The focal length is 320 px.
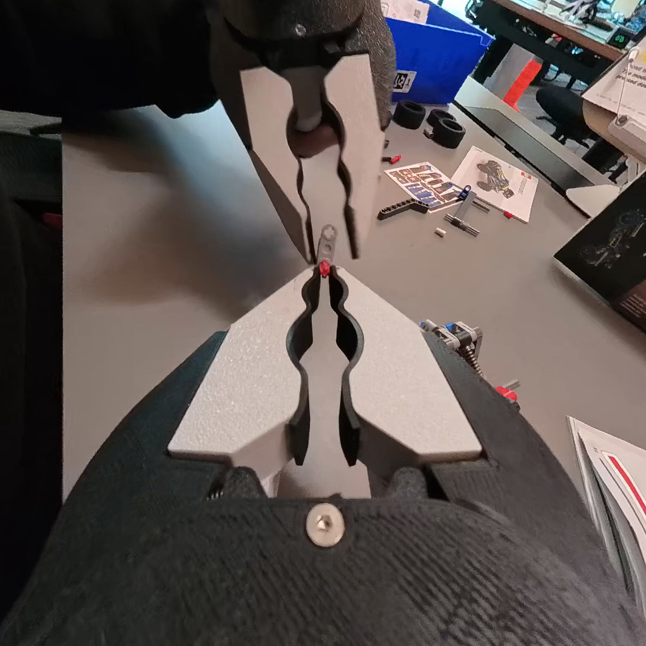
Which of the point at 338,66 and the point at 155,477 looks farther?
the point at 338,66

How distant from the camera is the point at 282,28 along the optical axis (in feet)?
0.49

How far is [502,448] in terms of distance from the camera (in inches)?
2.61

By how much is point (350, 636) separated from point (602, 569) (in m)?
0.04

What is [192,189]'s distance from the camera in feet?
0.89

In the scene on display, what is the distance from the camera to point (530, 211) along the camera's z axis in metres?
0.39

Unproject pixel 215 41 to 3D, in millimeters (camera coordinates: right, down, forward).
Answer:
(-54, -143, 153)

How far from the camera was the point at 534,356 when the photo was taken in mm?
260

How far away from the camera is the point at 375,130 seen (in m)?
0.16

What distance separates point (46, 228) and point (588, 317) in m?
0.46

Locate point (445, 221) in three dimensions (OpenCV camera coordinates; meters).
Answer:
(0.131, -0.110, 0.337)

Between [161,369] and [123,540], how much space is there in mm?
143

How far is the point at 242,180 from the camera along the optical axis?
0.29 metres

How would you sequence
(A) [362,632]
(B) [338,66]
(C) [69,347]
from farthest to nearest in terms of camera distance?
1. (C) [69,347]
2. (B) [338,66]
3. (A) [362,632]

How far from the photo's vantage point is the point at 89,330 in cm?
18.6

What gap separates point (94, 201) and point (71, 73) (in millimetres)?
100

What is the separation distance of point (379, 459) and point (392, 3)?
2.422ft

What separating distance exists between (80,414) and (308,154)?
0.661 ft

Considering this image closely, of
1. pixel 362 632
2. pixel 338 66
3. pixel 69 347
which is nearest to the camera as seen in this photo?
pixel 362 632

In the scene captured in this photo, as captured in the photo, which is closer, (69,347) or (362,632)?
(362,632)

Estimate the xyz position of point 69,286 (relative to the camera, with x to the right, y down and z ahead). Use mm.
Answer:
(-153, -24, 197)

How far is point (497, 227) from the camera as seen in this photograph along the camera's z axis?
1.173 feet
